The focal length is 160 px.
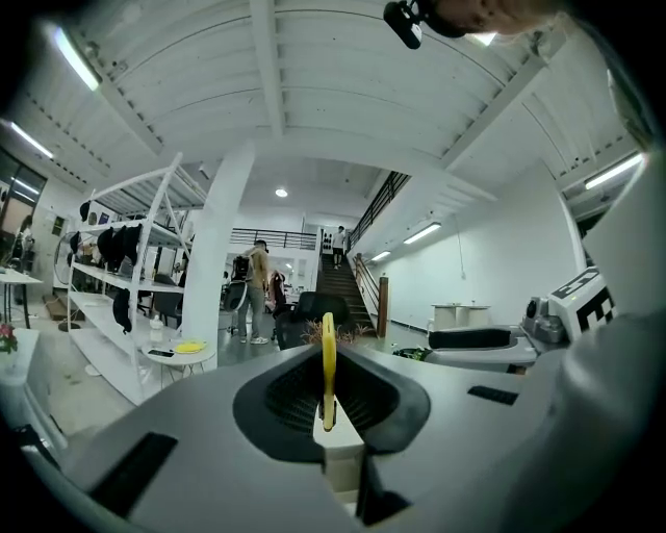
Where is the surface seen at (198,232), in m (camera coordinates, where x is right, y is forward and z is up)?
(-1.130, 1.094, 0.292)

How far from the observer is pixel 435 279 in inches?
125.23

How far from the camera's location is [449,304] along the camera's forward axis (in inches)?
90.95

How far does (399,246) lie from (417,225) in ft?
4.832

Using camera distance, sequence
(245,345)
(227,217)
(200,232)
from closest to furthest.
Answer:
1. (200,232)
2. (227,217)
3. (245,345)

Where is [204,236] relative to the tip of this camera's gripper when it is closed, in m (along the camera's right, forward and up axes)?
(-1.070, 0.995, 0.306)

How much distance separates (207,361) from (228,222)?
1.280m

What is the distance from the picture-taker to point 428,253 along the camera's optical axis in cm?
348.5

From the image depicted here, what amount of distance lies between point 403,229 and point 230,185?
12.148ft

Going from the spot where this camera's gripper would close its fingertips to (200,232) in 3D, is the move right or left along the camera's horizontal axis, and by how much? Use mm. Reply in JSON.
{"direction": "left", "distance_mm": 1117}

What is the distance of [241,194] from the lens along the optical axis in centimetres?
141.9

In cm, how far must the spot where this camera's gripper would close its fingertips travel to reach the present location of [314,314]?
80.9

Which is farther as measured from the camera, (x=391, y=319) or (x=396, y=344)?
(x=391, y=319)

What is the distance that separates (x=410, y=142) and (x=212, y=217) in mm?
2244

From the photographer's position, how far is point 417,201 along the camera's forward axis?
249.1cm

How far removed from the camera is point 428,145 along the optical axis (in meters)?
1.425

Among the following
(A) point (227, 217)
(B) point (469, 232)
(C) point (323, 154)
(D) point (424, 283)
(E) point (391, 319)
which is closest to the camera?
(A) point (227, 217)

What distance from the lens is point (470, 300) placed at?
7.276ft

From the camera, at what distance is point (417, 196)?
234.8 centimetres

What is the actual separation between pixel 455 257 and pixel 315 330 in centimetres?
335.8

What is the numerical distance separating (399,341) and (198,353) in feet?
10.268

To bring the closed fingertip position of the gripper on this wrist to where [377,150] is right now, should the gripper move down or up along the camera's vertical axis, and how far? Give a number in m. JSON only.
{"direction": "up", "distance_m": 1.365}

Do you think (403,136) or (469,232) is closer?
(403,136)

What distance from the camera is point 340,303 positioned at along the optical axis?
94.9cm

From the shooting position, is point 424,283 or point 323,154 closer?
point 323,154

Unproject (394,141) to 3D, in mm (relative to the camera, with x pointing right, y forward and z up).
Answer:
(754, 1482, 1480)

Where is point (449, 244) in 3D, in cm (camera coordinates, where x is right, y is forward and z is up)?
(250.3, 285.5, 48.0)
